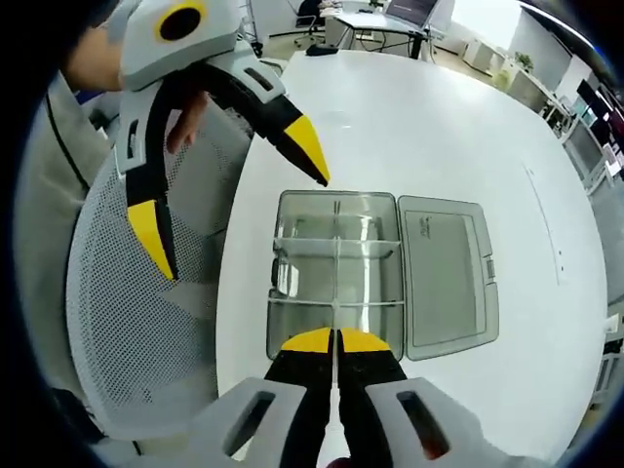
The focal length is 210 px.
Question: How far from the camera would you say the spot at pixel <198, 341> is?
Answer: Somewhere near 0.198 m.

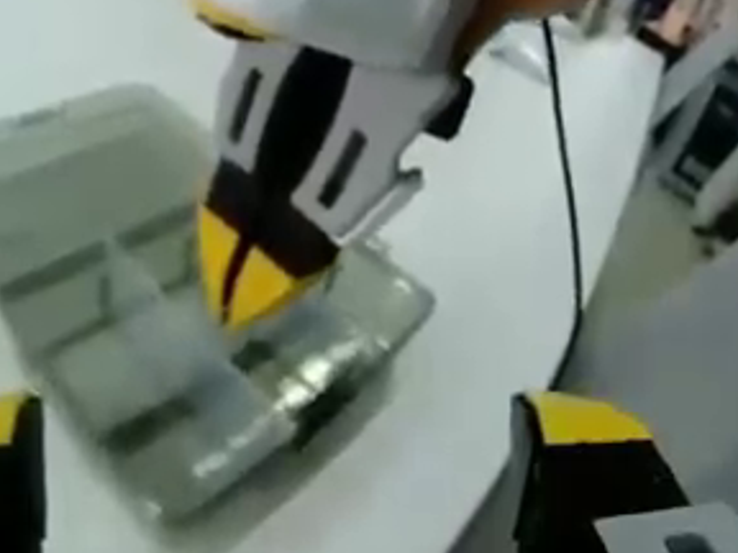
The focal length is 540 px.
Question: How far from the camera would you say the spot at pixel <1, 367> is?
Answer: Somewhere near 0.199 m.

